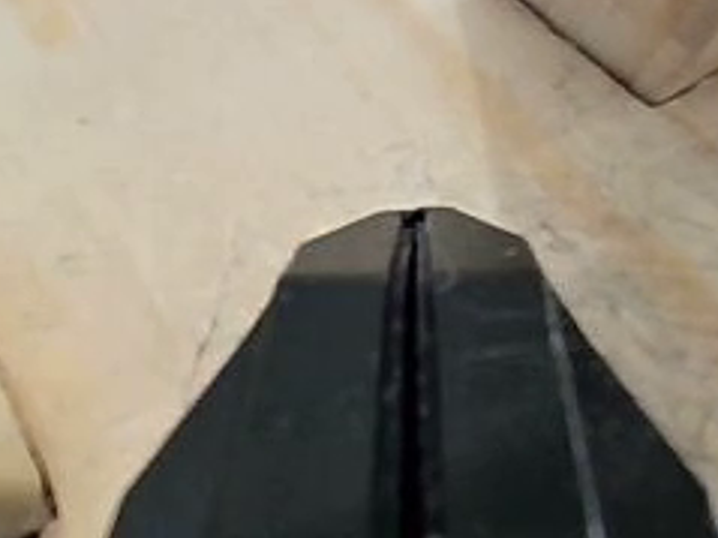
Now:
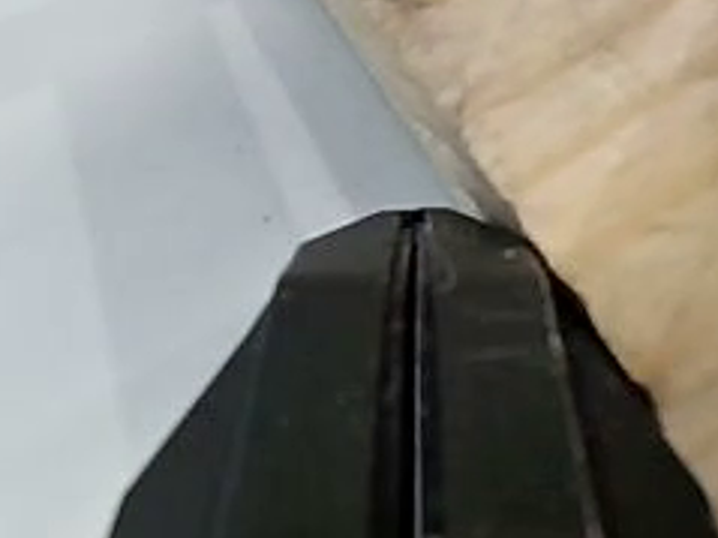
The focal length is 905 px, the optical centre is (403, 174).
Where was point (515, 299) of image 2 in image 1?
on the gripper
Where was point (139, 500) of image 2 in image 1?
on the gripper
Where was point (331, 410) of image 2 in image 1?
on the gripper
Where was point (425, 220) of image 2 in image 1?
on the gripper
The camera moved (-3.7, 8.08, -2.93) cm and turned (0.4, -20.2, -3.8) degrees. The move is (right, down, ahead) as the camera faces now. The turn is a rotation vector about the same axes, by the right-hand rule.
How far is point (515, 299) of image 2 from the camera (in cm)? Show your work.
In image 1: it moves with the camera, so can't triangulate
Depth by eye ≈ 7.1 cm
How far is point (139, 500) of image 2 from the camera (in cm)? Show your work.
In image 1: it moves with the camera, so can't triangulate
Depth by eye ≈ 6.1 cm
